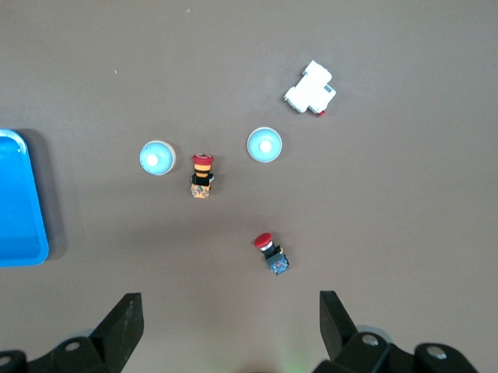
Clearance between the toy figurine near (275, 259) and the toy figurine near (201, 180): 13 cm
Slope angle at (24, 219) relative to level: 1°
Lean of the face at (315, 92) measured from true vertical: 89°
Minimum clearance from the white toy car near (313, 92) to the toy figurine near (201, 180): 16 cm
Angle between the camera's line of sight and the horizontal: 78°
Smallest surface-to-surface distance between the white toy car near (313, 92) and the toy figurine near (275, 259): 23 cm
